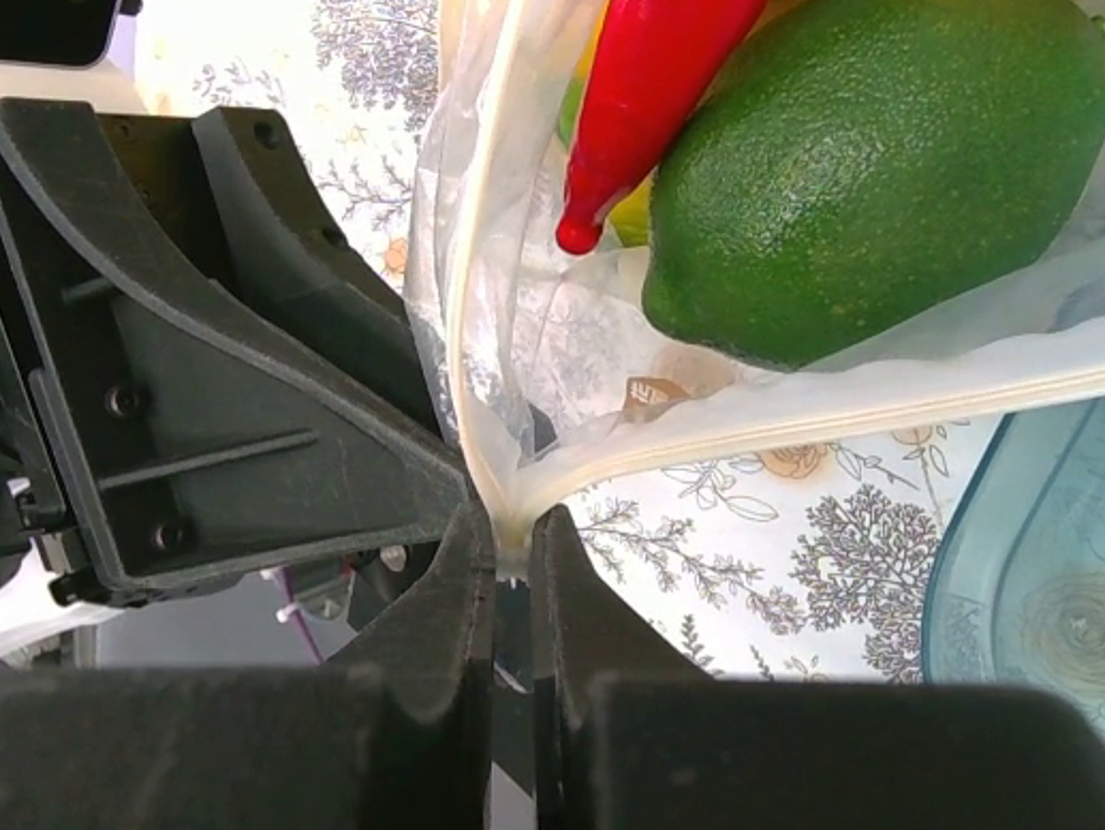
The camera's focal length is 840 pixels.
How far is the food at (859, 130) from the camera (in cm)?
13.9
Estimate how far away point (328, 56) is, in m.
0.426
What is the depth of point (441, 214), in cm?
14.4
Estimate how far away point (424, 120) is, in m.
0.394
